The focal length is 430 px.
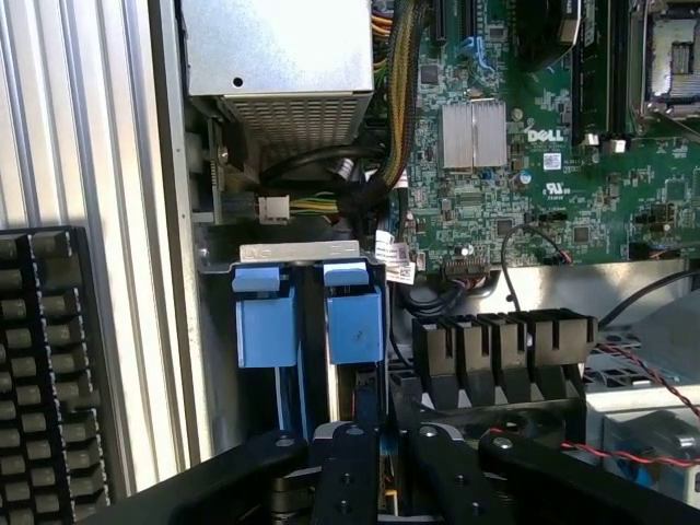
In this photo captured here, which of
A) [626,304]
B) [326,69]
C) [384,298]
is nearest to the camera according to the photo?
[326,69]

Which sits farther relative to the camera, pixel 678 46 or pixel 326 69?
pixel 678 46

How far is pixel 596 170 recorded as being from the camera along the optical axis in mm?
309

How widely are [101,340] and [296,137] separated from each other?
0.214 m

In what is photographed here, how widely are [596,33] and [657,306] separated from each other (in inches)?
8.14

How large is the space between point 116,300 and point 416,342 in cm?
22.1

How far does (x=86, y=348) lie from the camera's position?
11.54 inches

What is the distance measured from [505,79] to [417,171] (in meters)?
0.089

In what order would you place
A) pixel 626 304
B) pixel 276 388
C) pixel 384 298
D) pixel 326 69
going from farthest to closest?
pixel 626 304 > pixel 276 388 > pixel 384 298 > pixel 326 69

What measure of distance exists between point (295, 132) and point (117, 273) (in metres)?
0.194

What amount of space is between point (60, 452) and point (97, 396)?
0.133 feet

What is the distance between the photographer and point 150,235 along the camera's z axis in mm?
315

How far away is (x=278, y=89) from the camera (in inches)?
5.74

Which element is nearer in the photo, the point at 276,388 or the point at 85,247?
the point at 276,388

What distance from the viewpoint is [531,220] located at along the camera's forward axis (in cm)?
30.9

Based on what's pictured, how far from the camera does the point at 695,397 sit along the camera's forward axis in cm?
24.7

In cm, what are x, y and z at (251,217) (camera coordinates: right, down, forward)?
(-4.1, -2.1, 17.9)

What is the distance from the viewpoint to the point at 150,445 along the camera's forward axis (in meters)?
0.331

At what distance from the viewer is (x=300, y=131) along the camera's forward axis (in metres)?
0.203

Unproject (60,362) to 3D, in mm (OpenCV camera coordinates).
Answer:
(-190, 63, 280)

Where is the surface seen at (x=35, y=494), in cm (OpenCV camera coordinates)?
(-21.4, 15.5, 29.0)

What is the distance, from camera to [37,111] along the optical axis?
0.977 ft
